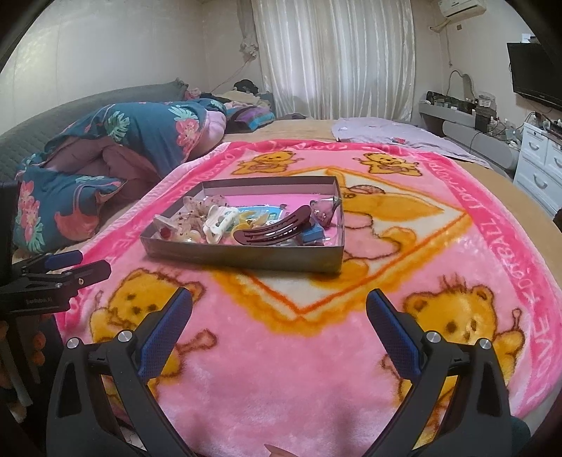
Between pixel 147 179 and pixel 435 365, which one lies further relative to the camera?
pixel 147 179

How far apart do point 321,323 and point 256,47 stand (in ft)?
10.216

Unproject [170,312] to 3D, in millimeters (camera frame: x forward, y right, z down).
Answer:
(83, -48, 36)

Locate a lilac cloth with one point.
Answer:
(390, 135)

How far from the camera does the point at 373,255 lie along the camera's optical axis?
0.270 meters

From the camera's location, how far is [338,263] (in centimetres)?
24.0

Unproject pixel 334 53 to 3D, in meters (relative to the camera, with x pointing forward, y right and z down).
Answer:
(1.924, 0.683, -2.181)

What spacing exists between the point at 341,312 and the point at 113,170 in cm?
76.0

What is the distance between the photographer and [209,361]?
0.164 m

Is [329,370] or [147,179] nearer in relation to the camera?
[329,370]

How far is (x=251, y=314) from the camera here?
20.8cm

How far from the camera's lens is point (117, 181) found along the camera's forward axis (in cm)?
50.0

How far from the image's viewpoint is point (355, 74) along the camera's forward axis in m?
2.041

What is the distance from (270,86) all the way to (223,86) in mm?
643

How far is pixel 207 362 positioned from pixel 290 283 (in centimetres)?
12.7

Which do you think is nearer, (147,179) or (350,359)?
(350,359)

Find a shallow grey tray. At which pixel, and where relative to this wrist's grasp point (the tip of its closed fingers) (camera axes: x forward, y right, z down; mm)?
(246, 255), offset (125, -40, -7)

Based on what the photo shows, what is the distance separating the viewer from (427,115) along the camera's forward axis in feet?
6.674

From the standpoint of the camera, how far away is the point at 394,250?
270 millimetres

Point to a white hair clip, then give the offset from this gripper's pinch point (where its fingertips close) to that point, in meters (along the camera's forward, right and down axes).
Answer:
(218, 220), offset (0.191, -0.093, -0.053)
